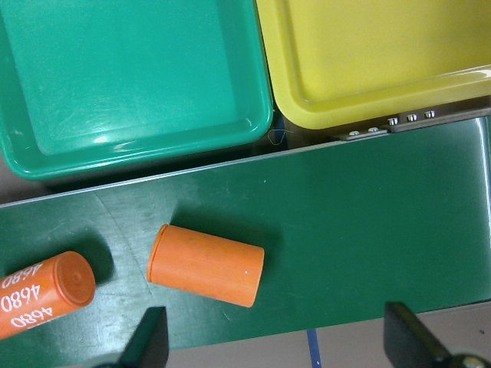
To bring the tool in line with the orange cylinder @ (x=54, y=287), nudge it left.
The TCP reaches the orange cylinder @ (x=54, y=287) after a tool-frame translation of 6.0 inches left, 1.1 inches down and 3.7 inches forward.
